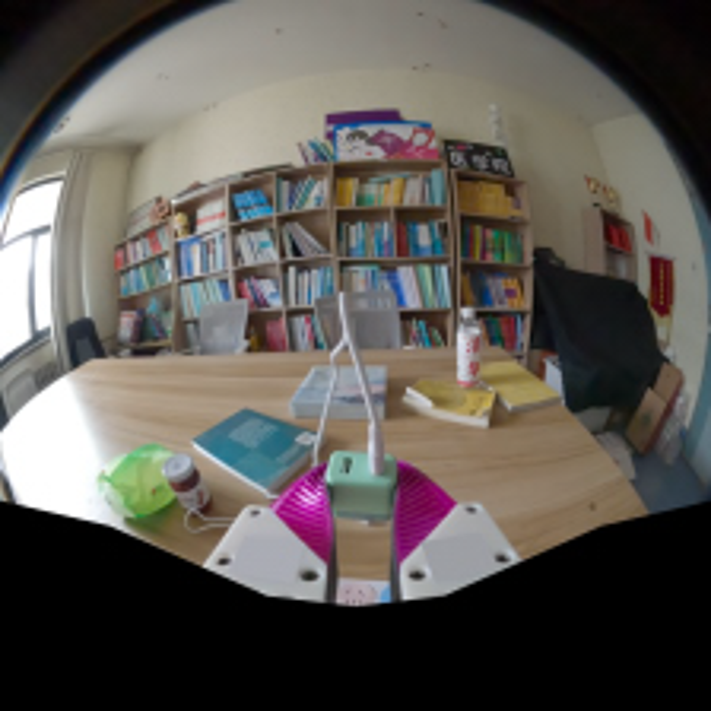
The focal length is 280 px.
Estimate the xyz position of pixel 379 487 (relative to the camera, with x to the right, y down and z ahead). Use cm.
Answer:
(1.0, 5.9, 11.3)

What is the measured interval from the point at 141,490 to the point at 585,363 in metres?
1.98

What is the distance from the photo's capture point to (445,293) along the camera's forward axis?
5.883 ft

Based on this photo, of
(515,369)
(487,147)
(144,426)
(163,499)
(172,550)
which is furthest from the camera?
(487,147)

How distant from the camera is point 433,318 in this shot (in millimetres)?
1939

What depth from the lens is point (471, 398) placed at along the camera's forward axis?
600 millimetres

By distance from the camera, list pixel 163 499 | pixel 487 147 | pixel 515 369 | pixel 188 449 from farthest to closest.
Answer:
pixel 487 147, pixel 515 369, pixel 188 449, pixel 163 499

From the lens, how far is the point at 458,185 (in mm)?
1593

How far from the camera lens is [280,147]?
68.29 inches

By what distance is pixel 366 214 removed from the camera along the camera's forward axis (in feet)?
5.86

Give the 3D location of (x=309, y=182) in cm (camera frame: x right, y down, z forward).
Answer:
(-33.2, -122.9, 168.4)

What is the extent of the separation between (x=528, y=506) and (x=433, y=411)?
0.31m

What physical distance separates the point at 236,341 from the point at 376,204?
1.38m

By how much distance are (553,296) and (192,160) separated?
332.3cm

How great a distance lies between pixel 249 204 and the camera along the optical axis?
1755 millimetres

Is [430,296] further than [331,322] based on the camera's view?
Yes

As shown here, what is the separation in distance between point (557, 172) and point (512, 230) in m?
0.92

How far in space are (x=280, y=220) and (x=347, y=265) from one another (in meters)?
0.60

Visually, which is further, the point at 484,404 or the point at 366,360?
the point at 366,360

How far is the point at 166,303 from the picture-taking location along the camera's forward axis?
212.2 cm

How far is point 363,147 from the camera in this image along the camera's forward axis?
1.52m

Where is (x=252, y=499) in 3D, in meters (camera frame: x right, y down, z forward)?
(-0.166, 0.232, 0.377)

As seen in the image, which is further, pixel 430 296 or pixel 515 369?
pixel 430 296
